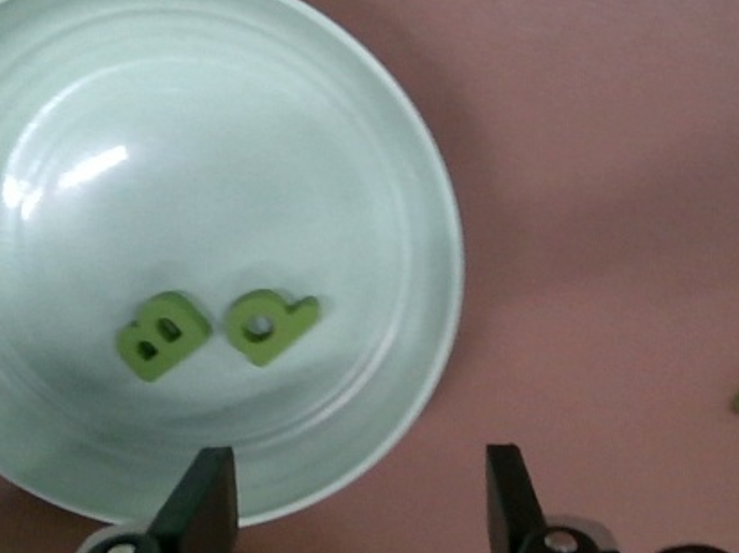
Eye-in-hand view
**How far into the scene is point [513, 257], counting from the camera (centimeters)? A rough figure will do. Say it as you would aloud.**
twenty-six centimetres

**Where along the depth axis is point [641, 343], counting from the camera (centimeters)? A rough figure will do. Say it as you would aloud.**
twenty-seven centimetres

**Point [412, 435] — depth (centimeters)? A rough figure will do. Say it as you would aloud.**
twenty-eight centimetres

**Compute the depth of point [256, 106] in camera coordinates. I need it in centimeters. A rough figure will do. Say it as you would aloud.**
twenty-four centimetres

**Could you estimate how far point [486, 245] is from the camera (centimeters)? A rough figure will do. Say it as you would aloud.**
twenty-six centimetres

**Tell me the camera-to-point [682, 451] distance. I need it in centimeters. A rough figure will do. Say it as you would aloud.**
twenty-eight centimetres

